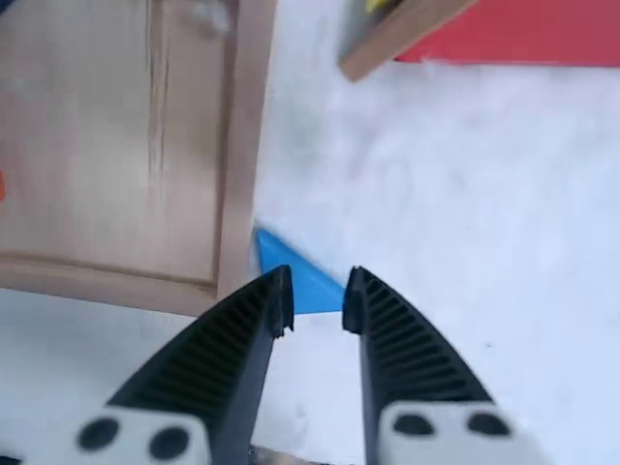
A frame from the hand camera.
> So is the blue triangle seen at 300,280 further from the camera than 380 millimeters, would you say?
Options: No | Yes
No
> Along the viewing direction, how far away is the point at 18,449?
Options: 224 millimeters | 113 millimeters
224 millimeters
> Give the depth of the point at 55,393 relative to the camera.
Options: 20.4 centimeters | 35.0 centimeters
20.4 centimeters
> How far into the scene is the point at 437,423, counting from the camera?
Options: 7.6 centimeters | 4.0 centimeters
7.6 centimeters
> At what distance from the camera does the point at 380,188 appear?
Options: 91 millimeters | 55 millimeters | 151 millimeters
151 millimeters
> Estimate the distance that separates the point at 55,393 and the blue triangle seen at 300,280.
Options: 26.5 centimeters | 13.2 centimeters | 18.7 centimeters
13.2 centimeters
